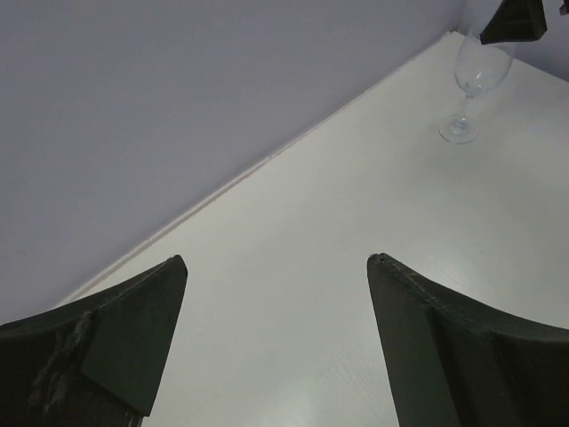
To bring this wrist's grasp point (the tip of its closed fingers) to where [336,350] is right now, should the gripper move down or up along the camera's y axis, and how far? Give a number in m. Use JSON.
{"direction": "down", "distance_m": 0.170}

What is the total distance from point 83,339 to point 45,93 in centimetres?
41.4

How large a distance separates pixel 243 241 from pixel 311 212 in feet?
0.426

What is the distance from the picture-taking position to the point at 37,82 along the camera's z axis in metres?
0.372

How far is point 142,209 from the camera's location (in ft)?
1.924

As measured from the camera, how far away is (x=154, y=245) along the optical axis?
62.8 cm

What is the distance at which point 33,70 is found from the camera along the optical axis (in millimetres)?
363

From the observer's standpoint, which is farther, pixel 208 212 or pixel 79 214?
pixel 208 212

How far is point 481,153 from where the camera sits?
0.617 metres

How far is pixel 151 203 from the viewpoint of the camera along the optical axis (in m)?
0.589

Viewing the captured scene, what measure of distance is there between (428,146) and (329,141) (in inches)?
7.31

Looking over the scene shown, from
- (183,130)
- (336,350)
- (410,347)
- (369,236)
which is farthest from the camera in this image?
(369,236)

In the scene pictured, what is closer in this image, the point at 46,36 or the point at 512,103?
the point at 46,36

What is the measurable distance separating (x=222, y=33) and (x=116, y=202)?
299 millimetres

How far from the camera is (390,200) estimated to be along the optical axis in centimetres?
59.8

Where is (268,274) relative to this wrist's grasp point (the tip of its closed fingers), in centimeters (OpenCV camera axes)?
(-2.3, 7.3, 41.7)

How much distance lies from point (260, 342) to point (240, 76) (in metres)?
0.401

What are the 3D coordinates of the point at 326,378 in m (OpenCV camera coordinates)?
(0.055, 0.221, 0.477)

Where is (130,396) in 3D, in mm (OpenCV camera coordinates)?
(-45, 51, 99)

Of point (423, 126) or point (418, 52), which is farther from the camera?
point (418, 52)

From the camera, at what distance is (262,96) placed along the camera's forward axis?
1.918 ft

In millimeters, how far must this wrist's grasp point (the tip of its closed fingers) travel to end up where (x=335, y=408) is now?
393

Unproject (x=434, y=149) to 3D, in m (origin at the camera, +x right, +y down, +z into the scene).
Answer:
(0.271, -0.125, 0.636)

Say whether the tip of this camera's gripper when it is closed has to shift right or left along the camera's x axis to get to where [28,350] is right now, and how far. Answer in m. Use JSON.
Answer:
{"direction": "left", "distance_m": 0.039}

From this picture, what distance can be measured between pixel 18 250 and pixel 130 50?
0.325m

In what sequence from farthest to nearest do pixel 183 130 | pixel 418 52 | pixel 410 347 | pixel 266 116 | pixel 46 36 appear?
pixel 418 52 → pixel 266 116 → pixel 183 130 → pixel 46 36 → pixel 410 347

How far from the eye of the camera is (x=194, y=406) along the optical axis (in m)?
0.485
